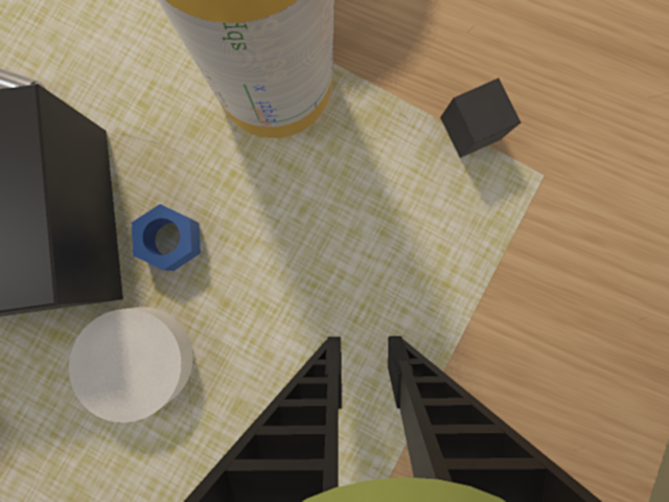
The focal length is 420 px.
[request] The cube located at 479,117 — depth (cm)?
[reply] 18.1 centimeters
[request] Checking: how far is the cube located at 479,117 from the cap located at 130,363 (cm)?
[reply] 18.3 centimeters
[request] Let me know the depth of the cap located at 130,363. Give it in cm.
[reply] 17.7 centimeters
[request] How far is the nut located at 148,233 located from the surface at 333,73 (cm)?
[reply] 11.6 centimeters
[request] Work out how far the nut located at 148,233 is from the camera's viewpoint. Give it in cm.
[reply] 18.9 centimeters
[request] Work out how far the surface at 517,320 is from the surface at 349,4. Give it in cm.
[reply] 17.5 centimeters
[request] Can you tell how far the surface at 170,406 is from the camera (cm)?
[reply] 19.1 centimeters
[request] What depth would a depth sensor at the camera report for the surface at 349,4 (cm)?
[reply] 20.8 centimeters
